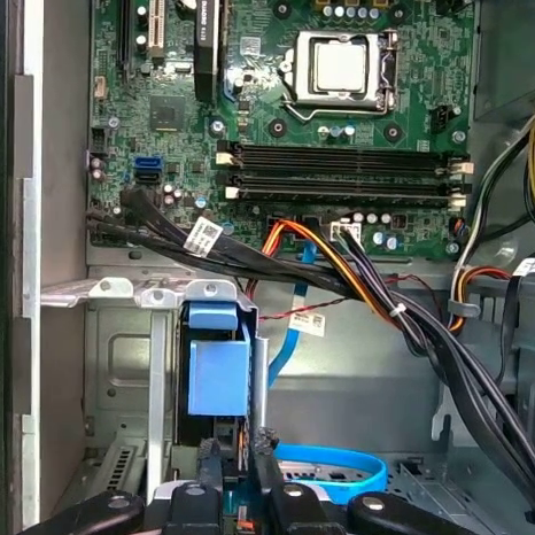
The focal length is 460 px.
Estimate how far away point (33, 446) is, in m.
0.149
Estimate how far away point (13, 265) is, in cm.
14.1
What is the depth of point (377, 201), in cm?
28.6
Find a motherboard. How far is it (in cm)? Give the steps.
Position in the image: (253, 114)
Edge pixels: (90, 126), (468, 129)
Size in the image = sqrt((468 - 90)**2 + (129 - 126)**2) = 378 px
Actual size ~ 24.4 cm
Distance from the camera = focal length * actual size / size in the image = 460 * 24.4 / 378 = 29.7 cm
